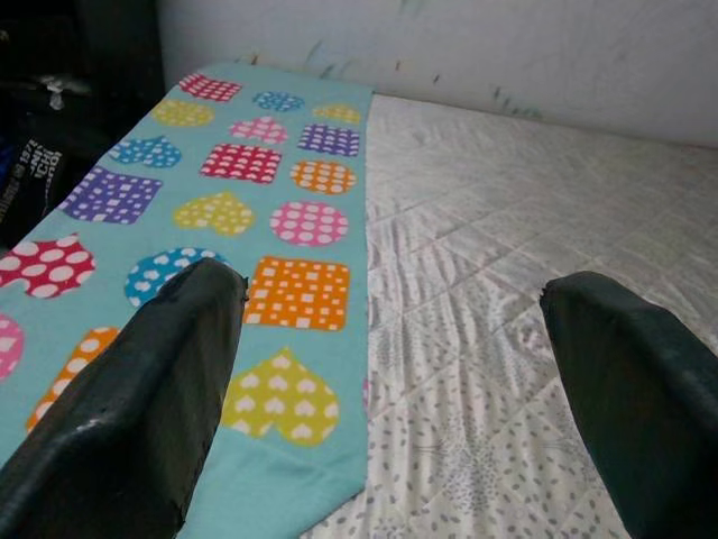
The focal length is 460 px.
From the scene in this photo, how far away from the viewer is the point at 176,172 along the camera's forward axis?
82.9cm

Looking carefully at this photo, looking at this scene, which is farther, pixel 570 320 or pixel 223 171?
pixel 223 171

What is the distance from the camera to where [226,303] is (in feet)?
0.28

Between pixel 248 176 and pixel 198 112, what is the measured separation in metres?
0.29

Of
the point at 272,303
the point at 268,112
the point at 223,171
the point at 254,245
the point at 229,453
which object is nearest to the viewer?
the point at 229,453

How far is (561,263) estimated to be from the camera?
2.579 feet

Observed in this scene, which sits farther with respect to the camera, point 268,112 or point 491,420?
point 268,112

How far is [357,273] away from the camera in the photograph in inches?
26.94

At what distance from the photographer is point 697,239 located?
3.085ft

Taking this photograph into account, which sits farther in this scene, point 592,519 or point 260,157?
point 260,157

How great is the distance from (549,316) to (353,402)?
42.4cm

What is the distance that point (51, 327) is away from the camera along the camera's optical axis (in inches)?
20.65

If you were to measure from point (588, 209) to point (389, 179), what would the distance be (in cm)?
42.7

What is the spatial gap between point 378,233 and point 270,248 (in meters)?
0.19

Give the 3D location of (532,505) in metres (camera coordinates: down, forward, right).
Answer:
(0.231, 0.444, 0.168)

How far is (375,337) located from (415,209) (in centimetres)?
34.6

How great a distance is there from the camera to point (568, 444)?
50.4cm

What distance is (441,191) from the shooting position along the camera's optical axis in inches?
36.54

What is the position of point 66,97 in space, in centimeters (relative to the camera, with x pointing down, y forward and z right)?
(-38.7, 105.6, -66.9)

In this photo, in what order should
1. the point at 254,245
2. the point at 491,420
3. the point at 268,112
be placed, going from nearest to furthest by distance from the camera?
the point at 491,420, the point at 254,245, the point at 268,112

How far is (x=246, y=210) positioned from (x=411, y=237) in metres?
0.28

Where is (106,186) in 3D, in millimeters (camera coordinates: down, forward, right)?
(-130, 761, -418)

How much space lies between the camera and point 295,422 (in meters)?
0.47
